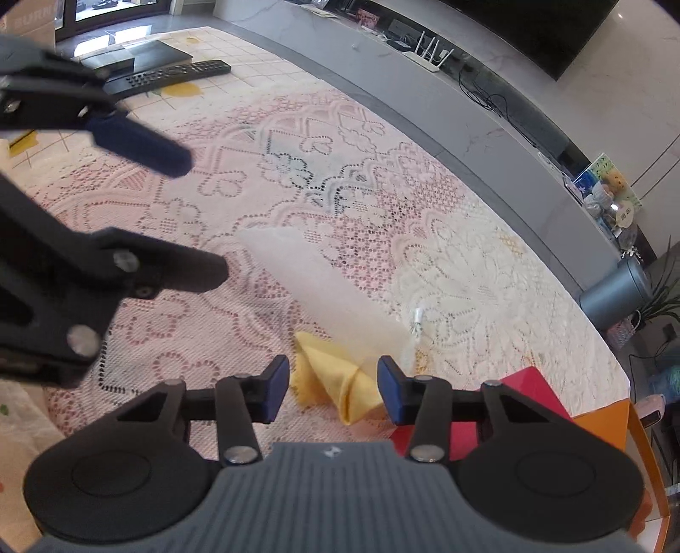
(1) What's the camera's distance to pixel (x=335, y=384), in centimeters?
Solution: Around 18.8 centimeters
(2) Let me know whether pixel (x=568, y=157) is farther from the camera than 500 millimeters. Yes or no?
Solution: Yes
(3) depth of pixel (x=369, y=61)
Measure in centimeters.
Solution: Around 138.0 centimeters
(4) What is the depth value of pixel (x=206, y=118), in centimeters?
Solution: Around 32.1 centimeters
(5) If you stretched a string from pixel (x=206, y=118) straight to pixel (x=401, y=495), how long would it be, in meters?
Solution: Around 0.402 meters
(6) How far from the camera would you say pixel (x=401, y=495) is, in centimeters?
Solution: Around 4.7 centimeters
